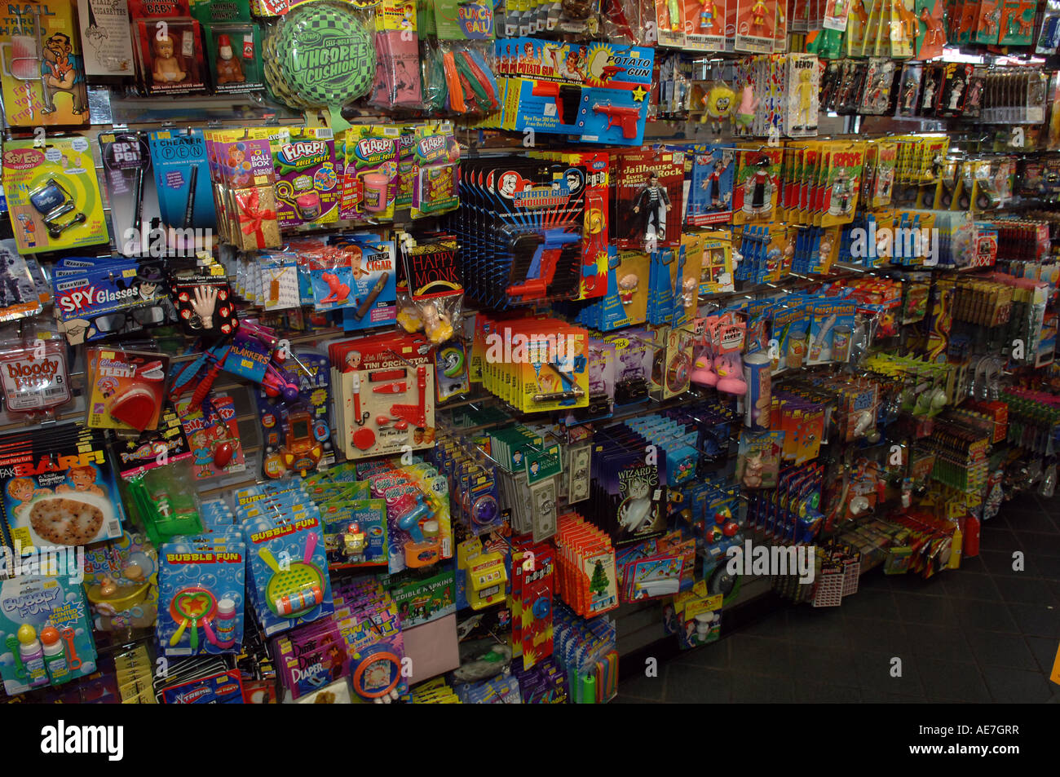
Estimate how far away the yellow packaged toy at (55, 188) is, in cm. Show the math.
Opposite edges: (44, 139), (60, 249)
Physical size ≈ 29.4 cm
Apparent size = √((60 − 44)² + (249 − 139)²) = 111 px
Focal length ≈ 780 px
Depth = focal length × physical size ÷ apparent size = 780 × 29.4 ÷ 111 = 206.6 cm
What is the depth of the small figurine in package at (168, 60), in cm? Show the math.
Opposite edges: (168, 18), (168, 93)
Physical size ≈ 20.2 cm
Apparent size = 93 − 18 = 75 px
Depth = focal length × physical size ÷ apparent size = 780 × 20.2 ÷ 75 = 210.1 cm
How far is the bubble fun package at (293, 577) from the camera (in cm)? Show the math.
Opposite edges: (277, 511), (294, 627)
Physical size ≈ 35.7 cm
Apparent size = √((294 − 277)² + (627 − 511)²) = 117 px
Depth = focal length × physical size ÷ apparent size = 780 × 35.7 ÷ 117 = 238.0 cm
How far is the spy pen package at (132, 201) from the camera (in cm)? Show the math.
Opposite edges: (120, 130), (140, 255)
Physical size ≈ 35.1 cm
Apparent size = √((140 − 120)² + (255 − 130)²) = 127 px
Depth = focal length × physical size ÷ apparent size = 780 × 35.1 ÷ 127 = 215.6 cm
